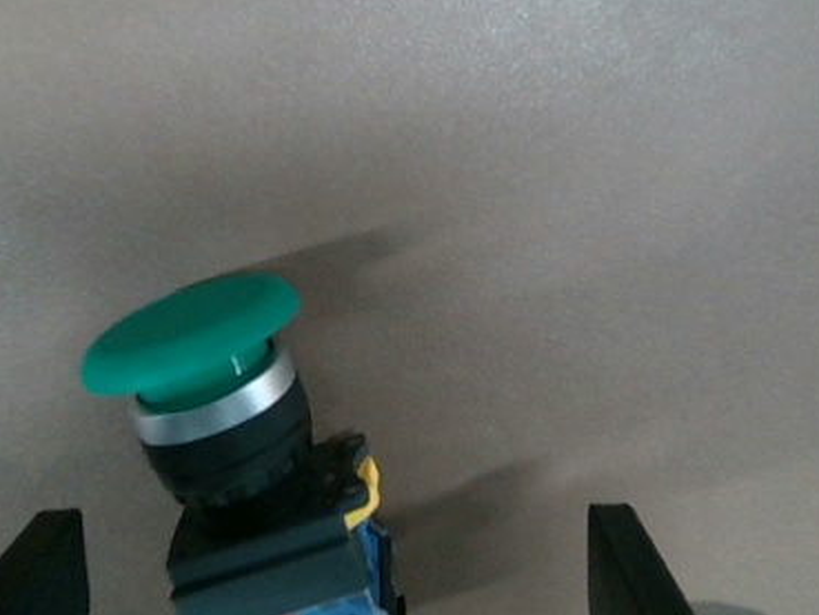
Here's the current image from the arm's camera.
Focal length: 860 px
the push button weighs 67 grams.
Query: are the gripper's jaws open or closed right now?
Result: open
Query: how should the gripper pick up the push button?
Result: grip it gently around the body
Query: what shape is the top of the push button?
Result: a round mushroom-like cap
Query: gripper has to go right for the button seen at x=243, y=507? Answer yes or no.
Result: no
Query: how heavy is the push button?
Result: 67 grams
